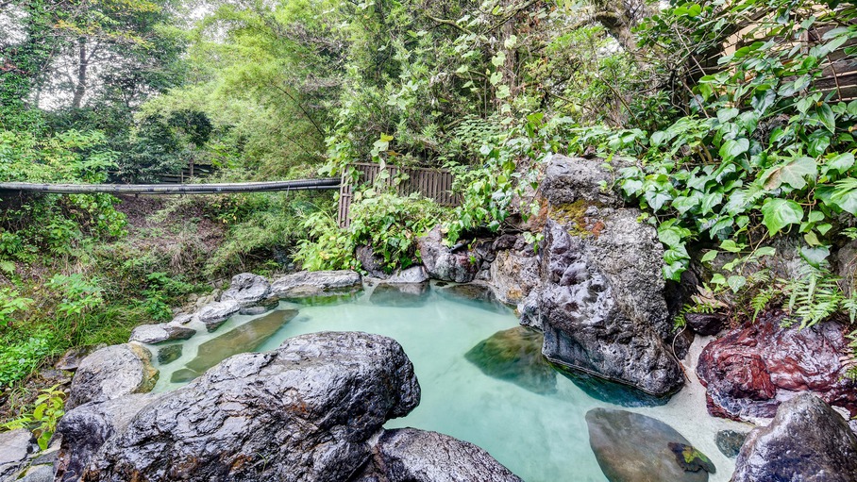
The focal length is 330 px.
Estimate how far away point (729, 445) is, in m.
2.07
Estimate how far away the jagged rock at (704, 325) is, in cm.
268.9
